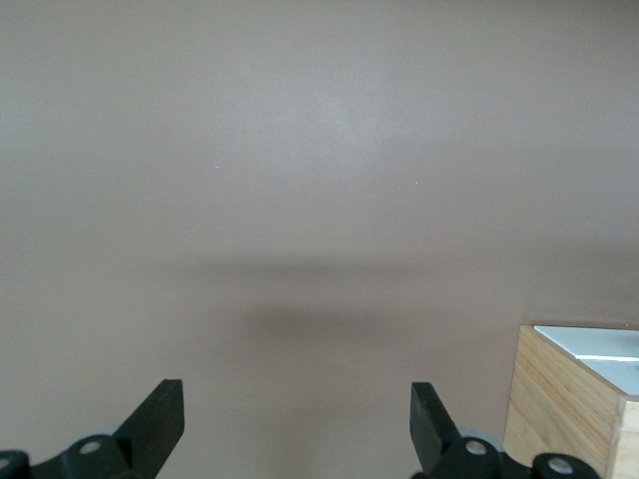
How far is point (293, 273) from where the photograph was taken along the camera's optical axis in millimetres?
555

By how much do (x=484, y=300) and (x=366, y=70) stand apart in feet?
1.200

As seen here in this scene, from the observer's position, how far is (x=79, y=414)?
1.929ft

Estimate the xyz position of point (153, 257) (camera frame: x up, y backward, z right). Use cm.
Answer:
(-2.0, -54.8, -24.1)

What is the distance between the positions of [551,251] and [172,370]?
1.916 ft

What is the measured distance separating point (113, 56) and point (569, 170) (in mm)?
636

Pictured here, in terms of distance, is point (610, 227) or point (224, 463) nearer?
point (610, 227)

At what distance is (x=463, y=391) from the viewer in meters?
0.589

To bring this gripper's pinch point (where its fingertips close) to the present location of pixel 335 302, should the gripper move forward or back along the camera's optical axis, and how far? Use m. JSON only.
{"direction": "forward", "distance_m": 0.398}

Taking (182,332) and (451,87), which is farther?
(182,332)

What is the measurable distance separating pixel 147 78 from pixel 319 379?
48.7cm

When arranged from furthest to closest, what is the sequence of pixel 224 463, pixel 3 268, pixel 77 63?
pixel 224 463, pixel 3 268, pixel 77 63

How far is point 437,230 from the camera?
54.8 cm

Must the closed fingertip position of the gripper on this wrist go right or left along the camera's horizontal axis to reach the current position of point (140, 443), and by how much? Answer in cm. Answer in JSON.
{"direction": "left", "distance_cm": 4.5}

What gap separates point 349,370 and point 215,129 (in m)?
0.396

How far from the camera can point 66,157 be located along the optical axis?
0.522 metres

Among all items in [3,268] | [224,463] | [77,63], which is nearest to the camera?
[77,63]

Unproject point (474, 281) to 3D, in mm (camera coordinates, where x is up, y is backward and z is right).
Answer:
(-55, -561, 221)

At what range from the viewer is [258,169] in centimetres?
52.9

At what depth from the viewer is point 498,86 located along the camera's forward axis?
20.31 inches

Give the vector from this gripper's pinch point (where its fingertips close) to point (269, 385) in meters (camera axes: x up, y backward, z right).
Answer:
(-0.152, -0.418, -0.070)

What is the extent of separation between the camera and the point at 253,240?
0.546 meters

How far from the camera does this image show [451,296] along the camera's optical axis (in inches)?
22.21

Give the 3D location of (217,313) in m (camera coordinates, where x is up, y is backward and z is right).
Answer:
(-0.102, -0.563, -0.153)

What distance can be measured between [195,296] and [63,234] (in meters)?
0.203

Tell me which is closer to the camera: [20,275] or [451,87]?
[451,87]

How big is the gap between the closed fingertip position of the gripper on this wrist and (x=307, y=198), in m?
0.394
